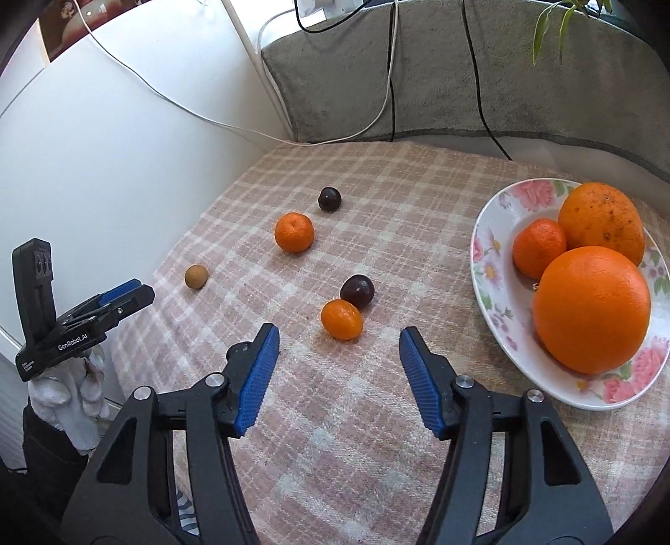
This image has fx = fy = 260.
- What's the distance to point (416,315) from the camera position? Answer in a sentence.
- The depth is 16.4 cm.
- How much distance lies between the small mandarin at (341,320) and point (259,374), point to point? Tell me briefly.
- Roughly 8.1 cm.
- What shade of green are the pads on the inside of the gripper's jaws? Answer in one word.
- Blue
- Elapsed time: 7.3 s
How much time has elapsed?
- 7.3 seconds
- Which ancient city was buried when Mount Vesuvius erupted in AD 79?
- The Roman city of Pompeii was buried by the eruption.
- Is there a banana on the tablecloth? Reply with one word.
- No
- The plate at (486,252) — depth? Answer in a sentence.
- The depth is 14.3 cm.
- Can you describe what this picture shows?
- A black gripper reaches over a checked tablecloth scattered with small round fruits, next to a floral plate of orange fruit, while a gloved hand holds another gripper at the left.
